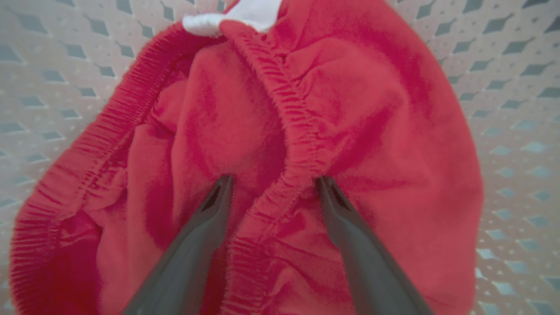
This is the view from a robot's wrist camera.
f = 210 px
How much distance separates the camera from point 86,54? 9 centimetres.
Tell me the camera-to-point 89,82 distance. 10 centimetres from the camera.
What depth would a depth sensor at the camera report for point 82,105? Depth: 10 centimetres.
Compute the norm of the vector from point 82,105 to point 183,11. About 7 centimetres.
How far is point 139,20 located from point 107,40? I get 2 centimetres.
